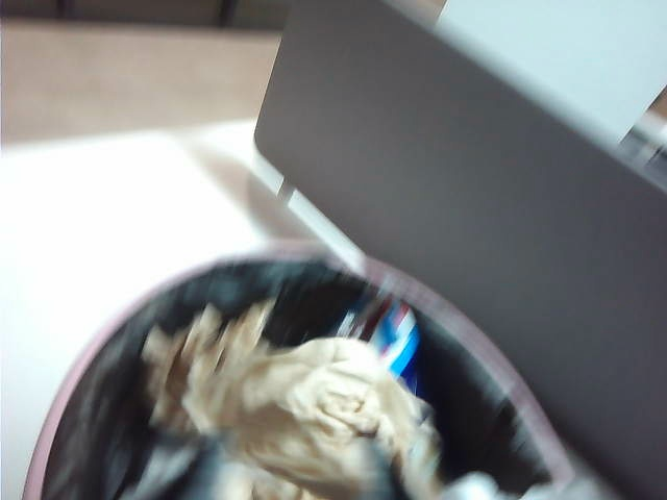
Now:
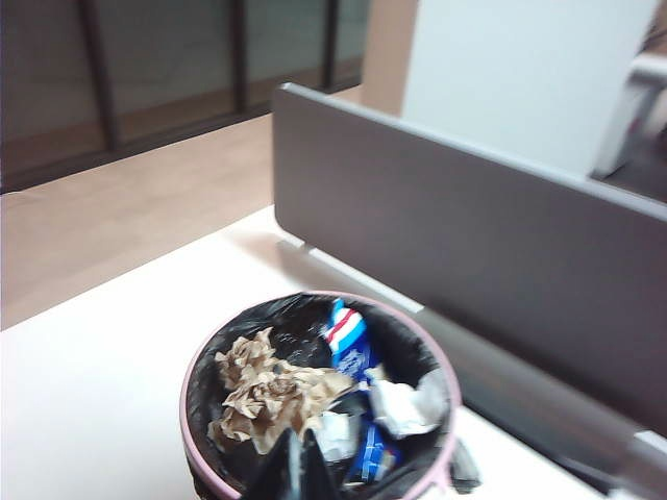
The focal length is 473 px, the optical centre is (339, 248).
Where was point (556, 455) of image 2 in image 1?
out of view
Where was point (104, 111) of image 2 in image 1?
out of view
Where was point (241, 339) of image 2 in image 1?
[211, 320]
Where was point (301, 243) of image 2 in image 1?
[280, 186]
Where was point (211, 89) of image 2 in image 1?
out of view
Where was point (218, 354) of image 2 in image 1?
[157, 341]
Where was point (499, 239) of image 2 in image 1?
[565, 251]
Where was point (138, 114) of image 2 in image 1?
out of view
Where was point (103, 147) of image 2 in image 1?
[53, 7]
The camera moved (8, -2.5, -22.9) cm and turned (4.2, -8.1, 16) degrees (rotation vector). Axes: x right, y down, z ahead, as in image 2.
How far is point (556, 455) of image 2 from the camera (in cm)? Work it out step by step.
Match in image 1: out of view, so can't triangulate
Estimated depth: about 69.4 cm
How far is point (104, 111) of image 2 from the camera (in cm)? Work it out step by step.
Match in image 1: out of view, so can't triangulate
Estimated depth: about 291.1 cm
